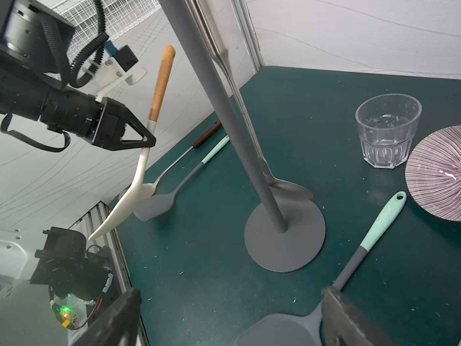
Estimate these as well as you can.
axial distance tip to the kitchen utensil rack at pixel <229, 118> (centimetres) = 17.1
Gripper-view vertical move to the kitchen utensil rack at pixel <229, 118> = up
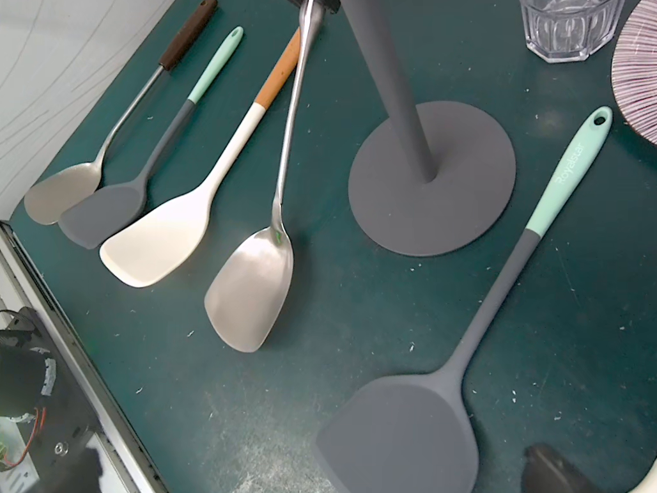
axial distance tip to the grey spatula at pixel <565, 165> (centimetres) = 24.5
